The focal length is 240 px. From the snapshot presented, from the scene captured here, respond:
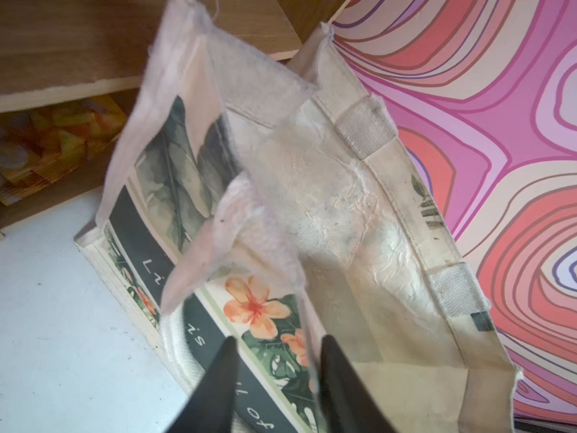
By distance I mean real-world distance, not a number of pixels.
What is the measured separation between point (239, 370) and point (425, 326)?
0.168m

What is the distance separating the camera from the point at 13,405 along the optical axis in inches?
7.22

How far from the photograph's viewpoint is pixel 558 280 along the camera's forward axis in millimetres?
366

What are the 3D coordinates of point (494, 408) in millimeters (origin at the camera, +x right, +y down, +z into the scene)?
(157, 137, 193)

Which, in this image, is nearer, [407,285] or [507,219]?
[407,285]

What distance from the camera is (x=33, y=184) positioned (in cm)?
20.1

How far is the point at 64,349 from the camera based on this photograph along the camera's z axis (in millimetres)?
209

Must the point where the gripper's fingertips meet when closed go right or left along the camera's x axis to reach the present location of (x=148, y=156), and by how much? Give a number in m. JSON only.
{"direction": "left", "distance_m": 0.067}

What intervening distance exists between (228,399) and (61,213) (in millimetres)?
263

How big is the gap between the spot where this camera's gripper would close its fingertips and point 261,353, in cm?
7.1

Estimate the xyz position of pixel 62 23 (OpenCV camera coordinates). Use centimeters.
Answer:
(-11.8, -9.4, 12.0)

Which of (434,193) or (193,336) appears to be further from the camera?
(434,193)

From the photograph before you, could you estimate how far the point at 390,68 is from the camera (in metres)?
0.348

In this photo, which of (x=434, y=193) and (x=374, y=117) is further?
(x=434, y=193)

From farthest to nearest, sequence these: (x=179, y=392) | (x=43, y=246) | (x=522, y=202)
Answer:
(x=522, y=202)
(x=179, y=392)
(x=43, y=246)

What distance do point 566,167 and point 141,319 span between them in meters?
0.512

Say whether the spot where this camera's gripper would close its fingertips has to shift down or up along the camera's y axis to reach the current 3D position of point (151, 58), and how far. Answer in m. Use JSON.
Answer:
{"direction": "up", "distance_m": 0.102}

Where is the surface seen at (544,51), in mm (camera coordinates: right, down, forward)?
(273, -165, 268)

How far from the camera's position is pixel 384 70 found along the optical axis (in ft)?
1.156

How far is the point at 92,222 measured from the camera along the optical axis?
24.4 centimetres

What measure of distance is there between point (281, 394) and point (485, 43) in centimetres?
39.8

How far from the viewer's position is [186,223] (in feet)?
0.434

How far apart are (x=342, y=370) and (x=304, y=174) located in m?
0.152

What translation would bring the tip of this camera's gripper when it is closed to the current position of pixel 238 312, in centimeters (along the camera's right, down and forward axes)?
(-2.7, 0.6, 5.6)

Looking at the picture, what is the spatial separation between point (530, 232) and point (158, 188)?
467 millimetres

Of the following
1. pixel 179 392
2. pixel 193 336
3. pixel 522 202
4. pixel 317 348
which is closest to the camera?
pixel 317 348

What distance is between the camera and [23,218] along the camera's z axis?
0.198 metres
